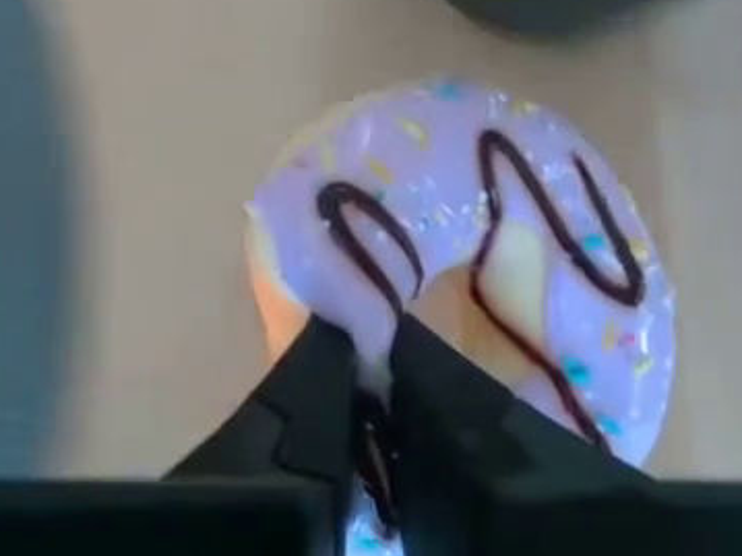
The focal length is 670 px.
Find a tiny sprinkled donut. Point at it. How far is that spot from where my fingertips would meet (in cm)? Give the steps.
Where the fingertips would meet: pixel (351, 356), depth ≈ 10.9 cm
Tiny sprinkled donut: pixel (441, 180), depth ≈ 10.4 cm
Forward = object depth - fingertip depth = 10.4 - 10.9 = -0.5 cm
Right of the fingertips ≈ 1.4 cm
Down from the fingertips ≈ -2.8 cm
Distance = sqrt(forward^2 + right^2 + down^2) = sqrt((-0.5)^2 + 1.4^2 + (-2.8)^2) = 3.2 cm
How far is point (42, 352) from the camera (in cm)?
14.8
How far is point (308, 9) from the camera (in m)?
0.17
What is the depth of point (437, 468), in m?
0.07
